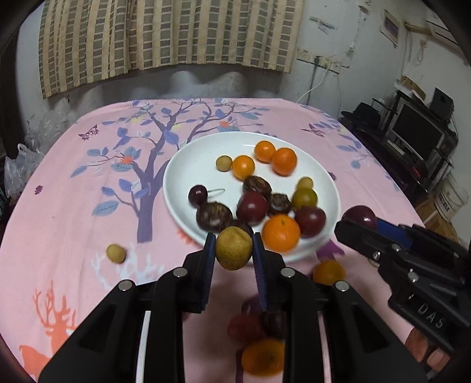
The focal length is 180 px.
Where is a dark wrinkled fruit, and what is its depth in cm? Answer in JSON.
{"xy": [213, 216], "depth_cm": 20.1}
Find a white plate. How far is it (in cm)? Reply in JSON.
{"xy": [192, 166], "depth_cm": 27.8}
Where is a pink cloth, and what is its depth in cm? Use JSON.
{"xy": [84, 197], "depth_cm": 21.8}
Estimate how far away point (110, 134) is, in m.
0.339
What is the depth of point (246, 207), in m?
0.201
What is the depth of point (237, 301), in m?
0.161
